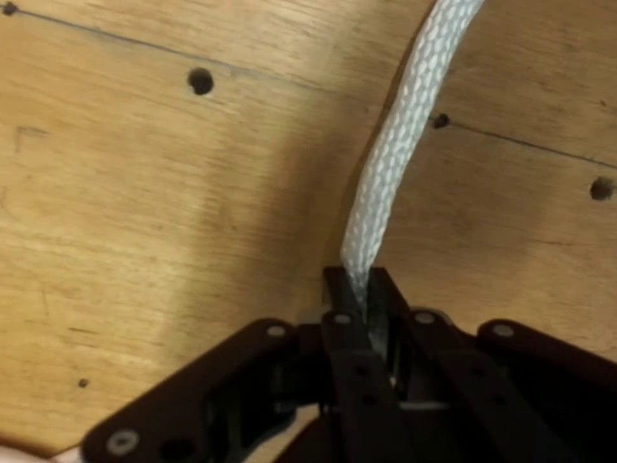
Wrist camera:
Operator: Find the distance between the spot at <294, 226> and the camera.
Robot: 18.8 cm
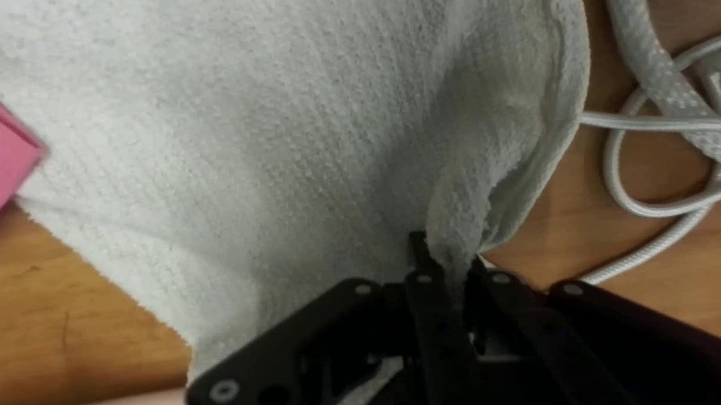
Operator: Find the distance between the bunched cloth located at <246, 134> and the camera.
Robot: 17.3 cm
